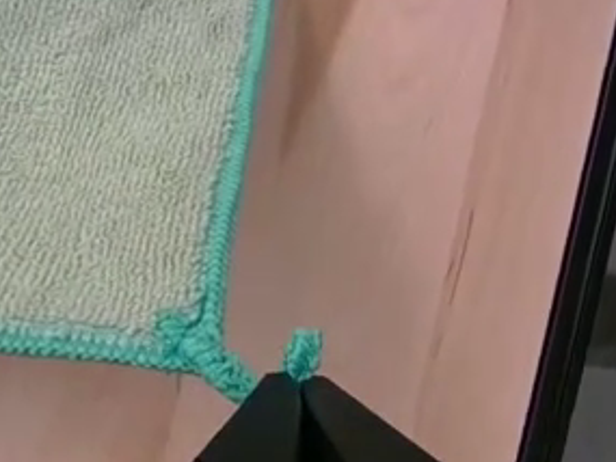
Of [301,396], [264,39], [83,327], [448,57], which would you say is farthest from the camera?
[448,57]

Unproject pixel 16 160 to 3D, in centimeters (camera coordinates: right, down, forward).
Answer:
(-8.5, -2.1, 20.0)

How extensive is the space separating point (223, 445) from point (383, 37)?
19.8 cm

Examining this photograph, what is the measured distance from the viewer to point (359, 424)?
0.08m

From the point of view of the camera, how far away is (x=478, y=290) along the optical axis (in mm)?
268

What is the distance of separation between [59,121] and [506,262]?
17.0 centimetres

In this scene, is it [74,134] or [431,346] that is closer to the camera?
[74,134]

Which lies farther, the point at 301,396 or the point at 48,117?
the point at 48,117

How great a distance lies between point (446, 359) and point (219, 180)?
4.33 inches

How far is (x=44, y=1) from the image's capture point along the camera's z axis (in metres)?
0.20

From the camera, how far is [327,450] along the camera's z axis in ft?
0.26

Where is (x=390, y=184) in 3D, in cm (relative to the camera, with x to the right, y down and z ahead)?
(2.8, -1.6, 25.1)

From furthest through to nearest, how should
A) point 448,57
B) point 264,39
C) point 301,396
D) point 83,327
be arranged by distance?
point 448,57 → point 264,39 → point 83,327 → point 301,396

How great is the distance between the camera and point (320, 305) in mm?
241

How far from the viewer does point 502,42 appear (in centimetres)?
26.9

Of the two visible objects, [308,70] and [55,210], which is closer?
[55,210]

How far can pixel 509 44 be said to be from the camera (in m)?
0.27

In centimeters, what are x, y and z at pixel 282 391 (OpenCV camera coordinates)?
(-0.4, 2.2, 9.4)

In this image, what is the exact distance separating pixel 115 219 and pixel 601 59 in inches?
7.85

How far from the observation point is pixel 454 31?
260 mm

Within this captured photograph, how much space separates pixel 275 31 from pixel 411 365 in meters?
0.13

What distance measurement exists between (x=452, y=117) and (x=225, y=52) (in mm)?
87

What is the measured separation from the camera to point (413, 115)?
0.26 m
